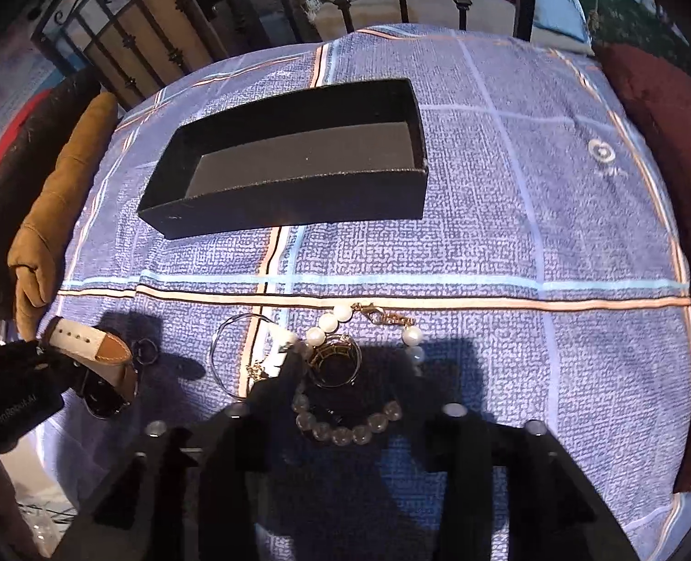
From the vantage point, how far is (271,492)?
0.372ft

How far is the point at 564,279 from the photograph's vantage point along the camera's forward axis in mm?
128

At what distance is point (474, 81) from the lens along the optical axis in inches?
7.78

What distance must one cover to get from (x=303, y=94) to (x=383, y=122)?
0.066 metres

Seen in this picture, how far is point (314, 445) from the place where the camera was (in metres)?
0.123

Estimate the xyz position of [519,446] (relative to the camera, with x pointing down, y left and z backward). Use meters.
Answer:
(0.051, -0.054, -0.063)

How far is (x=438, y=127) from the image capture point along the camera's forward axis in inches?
7.31

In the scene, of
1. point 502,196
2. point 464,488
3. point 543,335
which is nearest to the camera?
point 464,488

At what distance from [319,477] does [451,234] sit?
14.9 centimetres

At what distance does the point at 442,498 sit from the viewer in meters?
0.096

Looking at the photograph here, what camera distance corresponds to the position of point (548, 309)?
124mm

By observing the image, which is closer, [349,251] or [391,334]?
[391,334]

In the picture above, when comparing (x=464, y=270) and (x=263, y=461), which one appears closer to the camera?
(x=263, y=461)

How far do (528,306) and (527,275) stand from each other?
1.9 centimetres

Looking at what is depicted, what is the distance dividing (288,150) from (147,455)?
21.5 centimetres

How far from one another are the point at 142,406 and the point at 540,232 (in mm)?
286

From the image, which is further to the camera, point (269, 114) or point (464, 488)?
point (269, 114)

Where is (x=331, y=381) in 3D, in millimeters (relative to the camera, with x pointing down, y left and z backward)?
(51, 7, -135)

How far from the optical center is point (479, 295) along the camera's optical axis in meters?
0.136

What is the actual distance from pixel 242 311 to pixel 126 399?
0.292 feet

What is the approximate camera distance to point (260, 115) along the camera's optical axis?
0.190 m

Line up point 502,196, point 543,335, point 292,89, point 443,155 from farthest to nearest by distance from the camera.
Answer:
point 292,89 → point 443,155 → point 502,196 → point 543,335

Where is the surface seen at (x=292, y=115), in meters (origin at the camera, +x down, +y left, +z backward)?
(-0.130, 0.041, -0.193)
